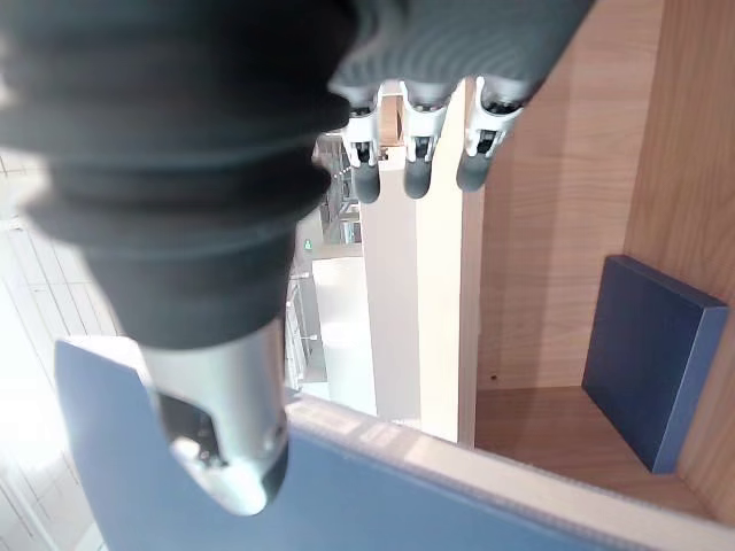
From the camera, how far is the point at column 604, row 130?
Estimated at 16.6 in.
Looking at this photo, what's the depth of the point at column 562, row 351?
Roughly 20.0 in.
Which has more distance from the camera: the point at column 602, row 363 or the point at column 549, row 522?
The point at column 602, row 363 is further.
